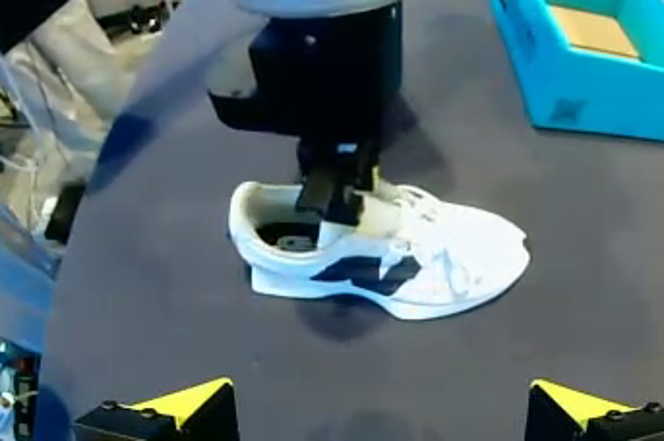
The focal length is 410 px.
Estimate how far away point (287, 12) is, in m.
0.137
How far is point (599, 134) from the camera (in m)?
0.529
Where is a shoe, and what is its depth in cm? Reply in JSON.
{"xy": [426, 258], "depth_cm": 36.4}
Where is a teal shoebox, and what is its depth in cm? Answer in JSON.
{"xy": [659, 97], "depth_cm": 44.7}
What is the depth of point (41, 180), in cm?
141.4
